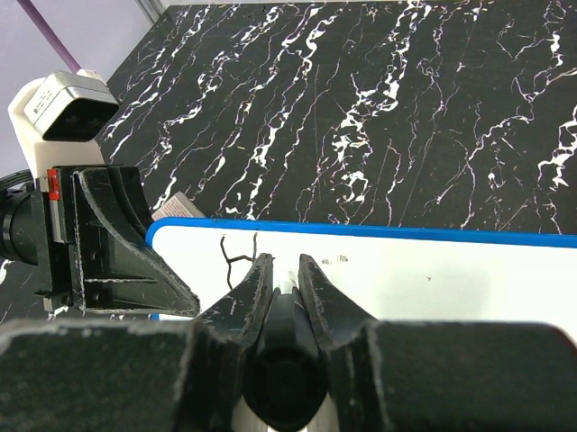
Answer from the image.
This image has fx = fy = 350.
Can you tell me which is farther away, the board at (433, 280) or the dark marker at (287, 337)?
The board.
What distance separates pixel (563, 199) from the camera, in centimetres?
32.0 centimetres.
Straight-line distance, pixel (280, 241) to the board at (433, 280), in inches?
3.4 inches.
